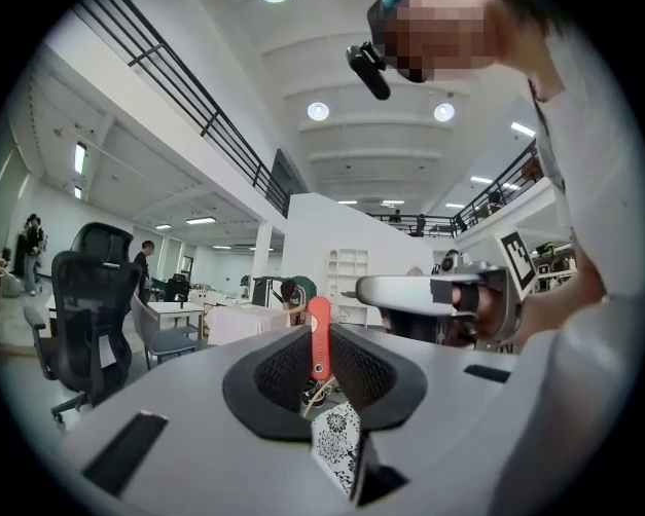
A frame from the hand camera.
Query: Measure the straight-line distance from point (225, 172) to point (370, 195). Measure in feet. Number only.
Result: 23.7
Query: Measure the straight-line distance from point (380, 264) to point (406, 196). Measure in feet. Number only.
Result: 19.0
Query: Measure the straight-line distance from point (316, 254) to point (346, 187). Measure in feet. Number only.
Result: 16.0
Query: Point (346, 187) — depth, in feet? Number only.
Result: 23.7
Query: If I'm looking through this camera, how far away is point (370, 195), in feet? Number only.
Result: 25.2
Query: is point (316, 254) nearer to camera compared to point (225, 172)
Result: No
